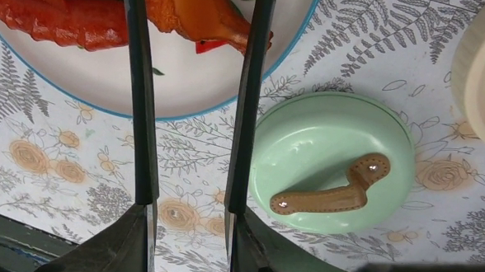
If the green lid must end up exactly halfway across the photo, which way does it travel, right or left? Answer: Left
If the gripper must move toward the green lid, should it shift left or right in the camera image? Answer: Right
